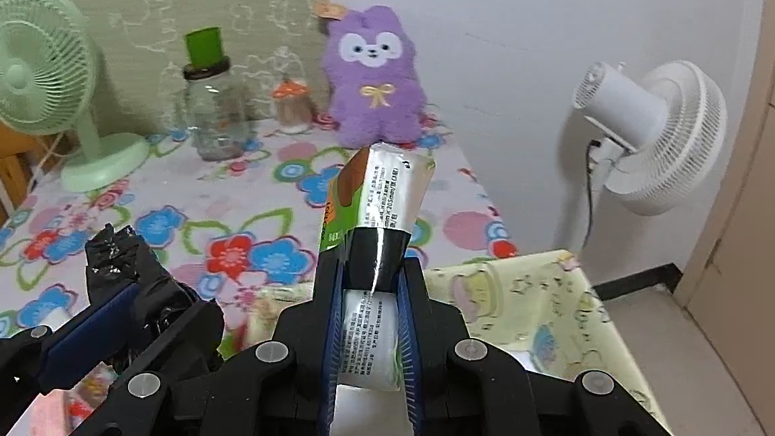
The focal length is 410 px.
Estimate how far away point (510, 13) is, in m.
0.66
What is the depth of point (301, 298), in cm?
22.8
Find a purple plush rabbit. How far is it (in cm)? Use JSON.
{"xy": [369, 63], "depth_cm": 57.0}
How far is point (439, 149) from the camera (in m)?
0.57
